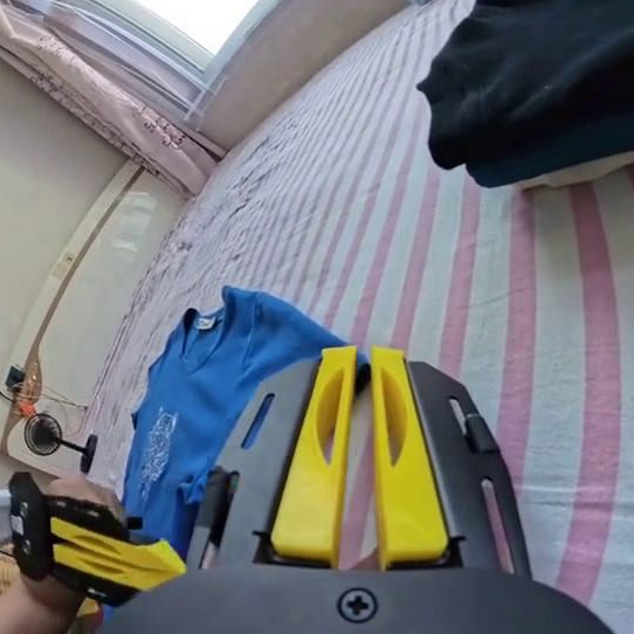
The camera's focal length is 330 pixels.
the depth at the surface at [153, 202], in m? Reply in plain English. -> The surface at [153, 202] sits about 2.941 meters away.
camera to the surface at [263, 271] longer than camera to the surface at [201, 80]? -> no
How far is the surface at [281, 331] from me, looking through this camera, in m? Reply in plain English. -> Looks like 0.430 meters.
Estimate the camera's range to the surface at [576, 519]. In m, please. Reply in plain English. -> Its depth is about 0.108 meters.
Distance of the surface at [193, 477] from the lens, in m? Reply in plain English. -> About 0.450 meters from the camera.
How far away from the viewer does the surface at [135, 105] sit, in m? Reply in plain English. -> It's about 2.360 meters away.
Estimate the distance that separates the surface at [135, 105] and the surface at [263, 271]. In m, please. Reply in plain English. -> Roughly 2.904 meters in a straight line.
